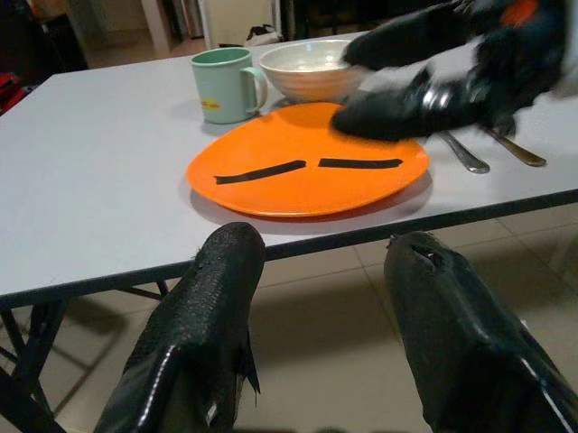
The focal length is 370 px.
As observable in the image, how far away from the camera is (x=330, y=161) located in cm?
37.7

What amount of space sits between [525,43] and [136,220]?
0.317m

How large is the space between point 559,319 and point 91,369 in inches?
48.36

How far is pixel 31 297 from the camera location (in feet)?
0.943

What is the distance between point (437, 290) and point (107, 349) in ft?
3.661

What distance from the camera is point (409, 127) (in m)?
0.198

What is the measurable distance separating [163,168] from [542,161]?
0.388m

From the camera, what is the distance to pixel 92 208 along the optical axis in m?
0.367

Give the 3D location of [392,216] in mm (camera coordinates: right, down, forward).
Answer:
(83, 1, 313)

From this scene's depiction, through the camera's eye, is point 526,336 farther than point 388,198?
No

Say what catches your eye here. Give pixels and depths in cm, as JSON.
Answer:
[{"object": "plate", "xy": [298, 172], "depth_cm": 36.8}]

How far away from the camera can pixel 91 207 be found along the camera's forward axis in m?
0.369

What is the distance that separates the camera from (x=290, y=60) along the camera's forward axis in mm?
525

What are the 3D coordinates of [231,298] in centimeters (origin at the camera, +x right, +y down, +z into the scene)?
(-1.1, 1.5, 6.8)

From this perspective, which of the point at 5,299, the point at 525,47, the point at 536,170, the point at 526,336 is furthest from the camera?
the point at 536,170

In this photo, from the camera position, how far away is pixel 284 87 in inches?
18.81

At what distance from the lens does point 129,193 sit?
37.9 cm

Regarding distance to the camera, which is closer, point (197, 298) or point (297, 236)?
point (197, 298)
